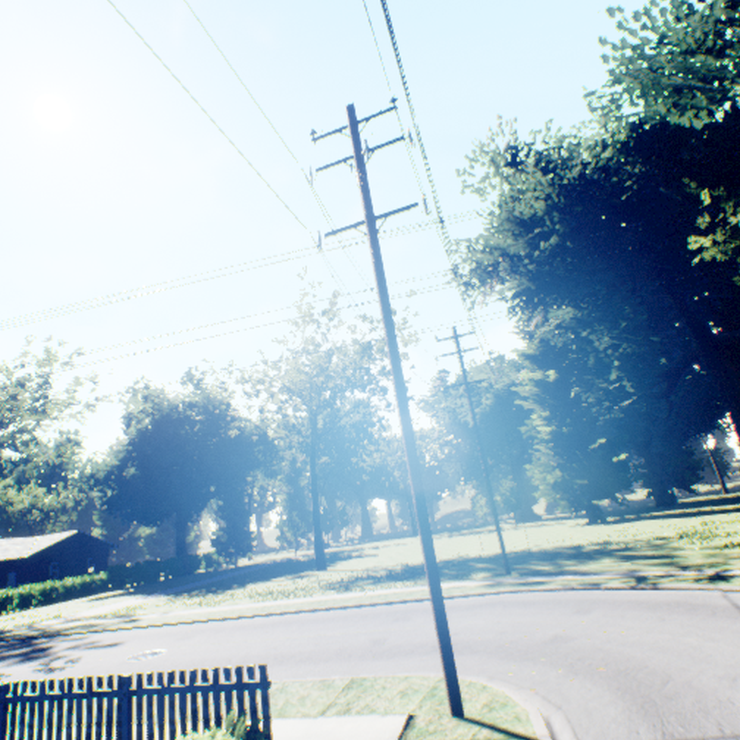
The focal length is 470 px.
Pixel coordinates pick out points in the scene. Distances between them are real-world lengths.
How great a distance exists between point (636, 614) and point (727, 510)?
3863 cm

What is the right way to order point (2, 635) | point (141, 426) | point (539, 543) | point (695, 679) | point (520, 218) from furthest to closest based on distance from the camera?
point (141, 426) → point (520, 218) → point (539, 543) → point (2, 635) → point (695, 679)

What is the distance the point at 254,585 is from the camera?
32.5 meters

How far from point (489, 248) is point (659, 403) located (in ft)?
86.5

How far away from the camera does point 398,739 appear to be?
21.5 feet

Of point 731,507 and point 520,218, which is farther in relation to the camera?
point 731,507

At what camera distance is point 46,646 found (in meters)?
18.5

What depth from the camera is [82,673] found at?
13204mm

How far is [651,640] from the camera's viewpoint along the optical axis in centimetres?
975

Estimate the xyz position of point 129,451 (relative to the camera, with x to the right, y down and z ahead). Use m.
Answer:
(-26.29, 8.89, 49.72)

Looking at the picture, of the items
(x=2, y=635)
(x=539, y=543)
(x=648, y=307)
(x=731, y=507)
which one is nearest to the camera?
(x=2, y=635)

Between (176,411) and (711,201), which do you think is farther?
(176,411)

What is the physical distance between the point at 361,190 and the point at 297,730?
9.93 metres

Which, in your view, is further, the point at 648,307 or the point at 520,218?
the point at 648,307

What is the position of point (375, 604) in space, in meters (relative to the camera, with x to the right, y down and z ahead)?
(0.15, 9.09, 18.13)

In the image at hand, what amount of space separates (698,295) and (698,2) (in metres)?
33.9

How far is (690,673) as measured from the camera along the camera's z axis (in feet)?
25.9

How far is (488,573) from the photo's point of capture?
2278 centimetres

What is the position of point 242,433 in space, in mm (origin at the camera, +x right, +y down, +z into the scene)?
(-17508, 8737, 63176)

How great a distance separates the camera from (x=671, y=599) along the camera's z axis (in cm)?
1300

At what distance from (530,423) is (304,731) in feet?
169

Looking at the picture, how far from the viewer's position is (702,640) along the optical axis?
9.38m

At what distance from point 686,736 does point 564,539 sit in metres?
31.8
